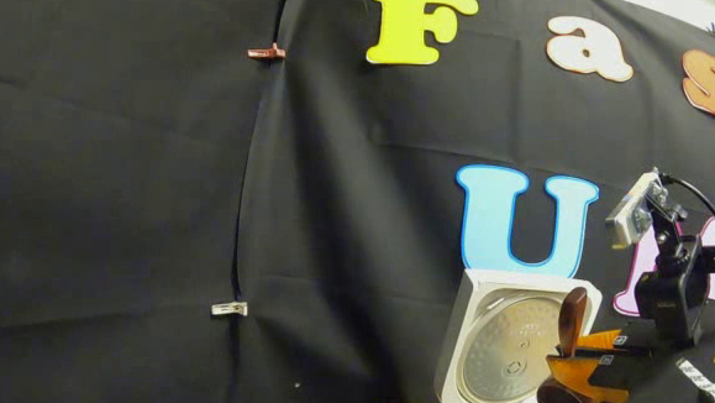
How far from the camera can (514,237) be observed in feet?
2.712

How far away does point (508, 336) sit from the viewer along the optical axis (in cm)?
48.2

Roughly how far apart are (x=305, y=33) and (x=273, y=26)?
100 millimetres

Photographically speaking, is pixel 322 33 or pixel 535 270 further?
pixel 322 33

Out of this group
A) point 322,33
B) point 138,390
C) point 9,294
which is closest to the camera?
point 9,294

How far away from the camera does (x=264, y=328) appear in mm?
897

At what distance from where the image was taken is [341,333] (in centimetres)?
89.6

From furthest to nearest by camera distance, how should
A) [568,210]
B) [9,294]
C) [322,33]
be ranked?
[322,33]
[568,210]
[9,294]

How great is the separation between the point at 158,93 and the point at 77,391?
64.2 cm

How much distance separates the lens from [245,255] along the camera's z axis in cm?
90.6

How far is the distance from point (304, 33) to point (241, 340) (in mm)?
947

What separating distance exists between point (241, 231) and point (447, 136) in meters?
0.545

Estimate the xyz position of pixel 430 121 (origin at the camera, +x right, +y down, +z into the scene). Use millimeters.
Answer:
(170, -219, 911)

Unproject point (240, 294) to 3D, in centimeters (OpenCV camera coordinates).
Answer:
(-28.2, 24.6, 88.9)

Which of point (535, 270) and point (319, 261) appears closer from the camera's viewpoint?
point (535, 270)

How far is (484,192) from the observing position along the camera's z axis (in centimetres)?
85.8

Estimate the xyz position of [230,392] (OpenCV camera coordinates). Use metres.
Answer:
(-0.313, 0.517, 0.820)

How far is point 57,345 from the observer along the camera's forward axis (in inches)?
18.00

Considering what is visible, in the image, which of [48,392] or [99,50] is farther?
[99,50]

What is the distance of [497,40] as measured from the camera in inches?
35.37

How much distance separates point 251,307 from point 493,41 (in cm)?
97.2

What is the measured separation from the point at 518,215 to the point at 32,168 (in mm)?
923

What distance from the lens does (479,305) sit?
458mm
